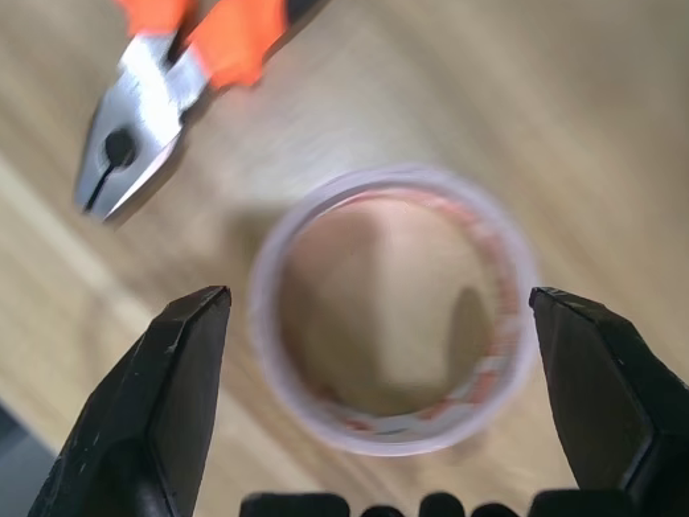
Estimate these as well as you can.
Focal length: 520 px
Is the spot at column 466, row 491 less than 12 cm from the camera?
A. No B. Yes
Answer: A
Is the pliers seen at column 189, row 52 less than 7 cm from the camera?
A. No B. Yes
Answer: A
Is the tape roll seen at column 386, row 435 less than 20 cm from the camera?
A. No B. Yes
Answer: B
